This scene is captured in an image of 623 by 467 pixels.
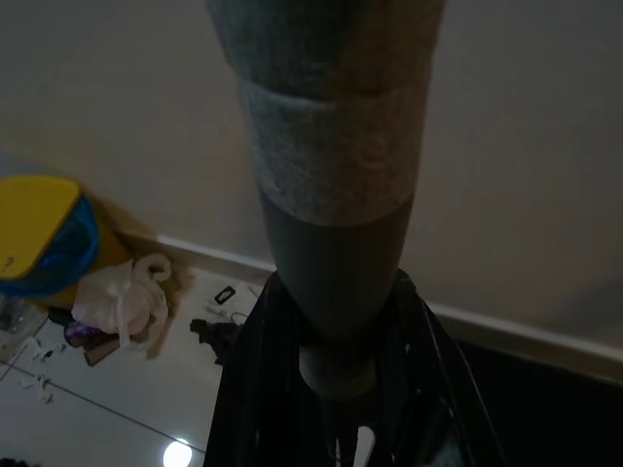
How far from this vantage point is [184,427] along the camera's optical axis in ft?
2.595

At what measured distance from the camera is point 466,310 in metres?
0.732

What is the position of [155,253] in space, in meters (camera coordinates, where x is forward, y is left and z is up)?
(0.974, 0.395, -0.053)

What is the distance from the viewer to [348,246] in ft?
0.206

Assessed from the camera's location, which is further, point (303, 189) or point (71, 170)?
point (71, 170)

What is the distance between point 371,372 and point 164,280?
3.139ft

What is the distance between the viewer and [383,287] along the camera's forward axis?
0.240ft

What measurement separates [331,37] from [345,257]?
0.032m

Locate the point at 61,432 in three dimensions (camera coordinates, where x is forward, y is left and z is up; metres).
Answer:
(0.818, 0.529, -0.418)

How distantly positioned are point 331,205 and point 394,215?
0.035 feet

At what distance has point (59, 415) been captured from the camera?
0.834m

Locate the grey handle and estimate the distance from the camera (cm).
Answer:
[331, 186], 6.4 cm

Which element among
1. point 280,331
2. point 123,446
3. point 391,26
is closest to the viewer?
point 391,26

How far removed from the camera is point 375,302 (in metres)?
0.074

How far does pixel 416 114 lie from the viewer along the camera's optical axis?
61 mm

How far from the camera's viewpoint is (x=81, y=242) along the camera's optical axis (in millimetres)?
815

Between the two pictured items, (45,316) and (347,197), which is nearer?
(347,197)
